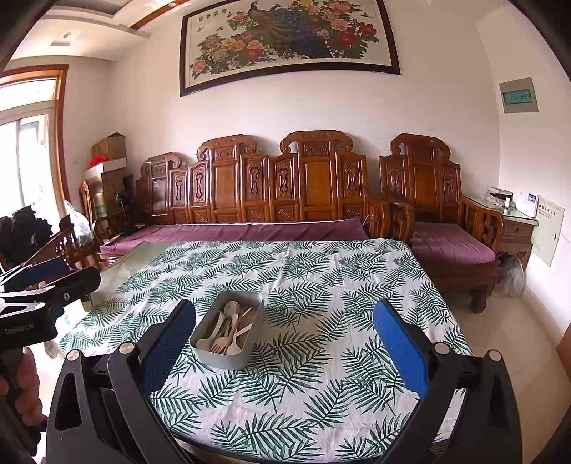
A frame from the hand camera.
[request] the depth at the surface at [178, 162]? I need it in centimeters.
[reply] 169.8 centimeters.
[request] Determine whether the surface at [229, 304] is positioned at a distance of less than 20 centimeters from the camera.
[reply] No.
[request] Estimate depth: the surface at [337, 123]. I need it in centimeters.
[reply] 140.9 centimeters.
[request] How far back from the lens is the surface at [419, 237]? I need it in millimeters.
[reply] 1078 millimeters.
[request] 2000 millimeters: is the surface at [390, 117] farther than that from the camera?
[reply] No.
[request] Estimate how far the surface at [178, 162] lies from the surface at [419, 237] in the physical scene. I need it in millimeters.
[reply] 1925 millimeters.
